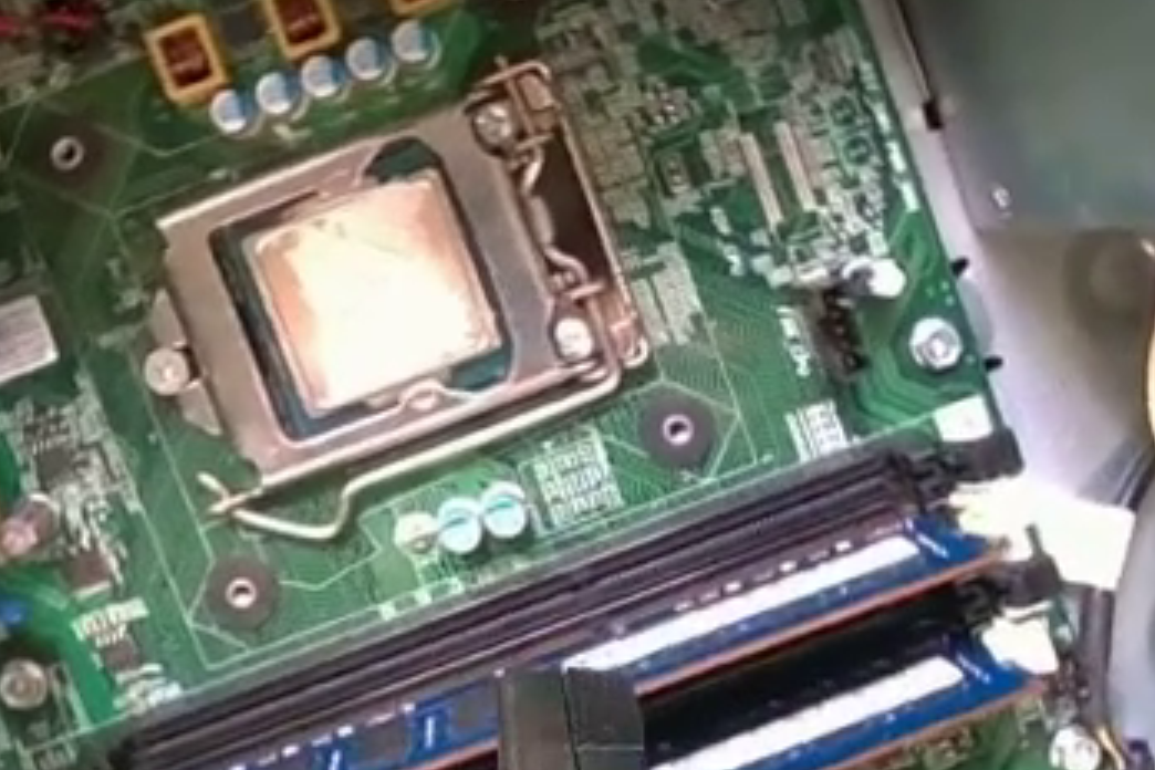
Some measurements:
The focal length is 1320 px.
If this photo were rotated a quarter turn anticlockwise, which part would the CPU socket end up in, bottom or top? bottom
A vertical line starts at the photo's centre and slides sideways. To cross the CPU socket before reaching a side edge, which way should it slide, left or right? left
